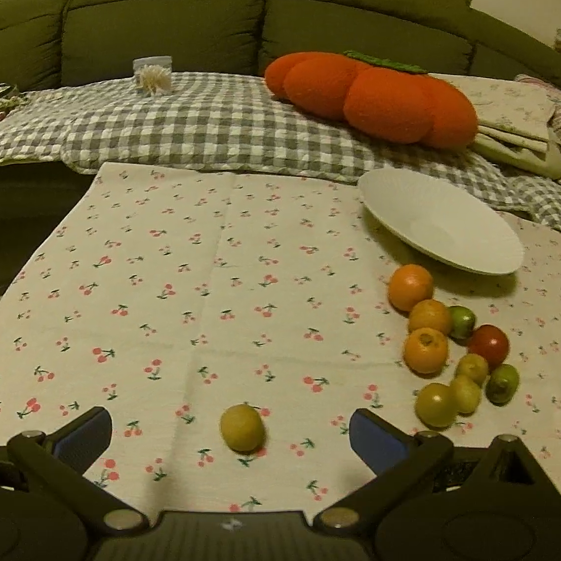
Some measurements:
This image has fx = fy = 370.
[request] Which is farther out, the lone yellow-green fruit at (242, 427) or the cherry-print worktop at (185, 288)?
[reply] The cherry-print worktop.
[request] Determine whether the lone yellow-green fruit at (242, 427) is narrower than 10 millimeters. Answer yes or no.
[reply] No.
[request] distance from the cherry-print worktop at (185, 288) to the lone yellow-green fruit at (242, 427) in millimetres?
[reply] About 141 millimeters.
